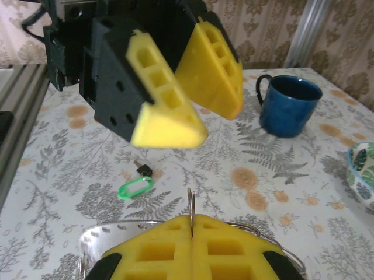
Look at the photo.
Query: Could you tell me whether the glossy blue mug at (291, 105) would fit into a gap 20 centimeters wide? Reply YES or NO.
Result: YES.
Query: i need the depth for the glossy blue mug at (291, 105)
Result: 37.0 centimeters.
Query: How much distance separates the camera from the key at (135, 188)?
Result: 31.0 centimeters.
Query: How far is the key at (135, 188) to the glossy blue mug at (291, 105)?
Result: 27.5 centimeters.
